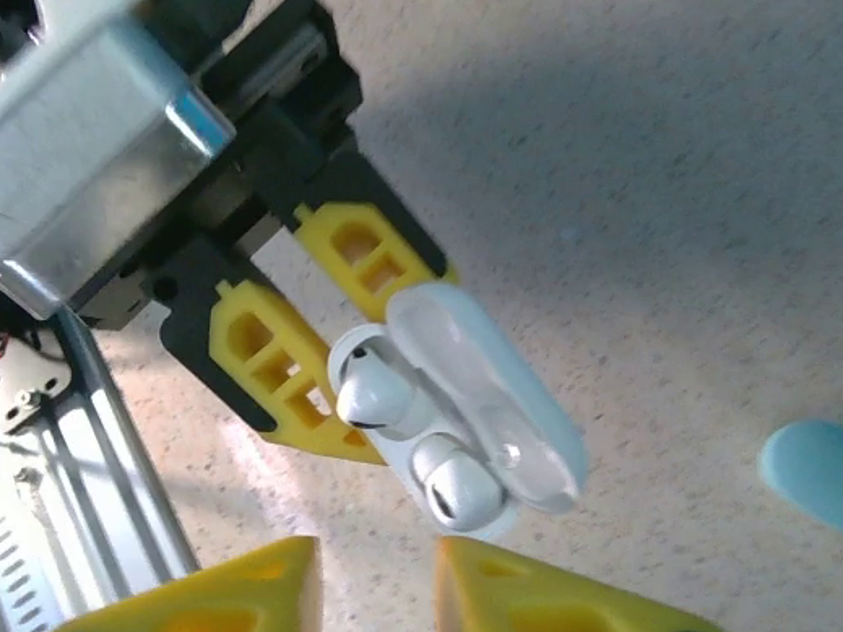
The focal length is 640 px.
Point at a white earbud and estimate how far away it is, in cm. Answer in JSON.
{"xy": [465, 494], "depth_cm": 14.0}
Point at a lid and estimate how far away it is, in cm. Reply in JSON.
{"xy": [442, 332], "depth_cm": 13.9}
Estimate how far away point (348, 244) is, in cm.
15.7
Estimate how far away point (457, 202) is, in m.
0.37
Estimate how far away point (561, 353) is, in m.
0.34
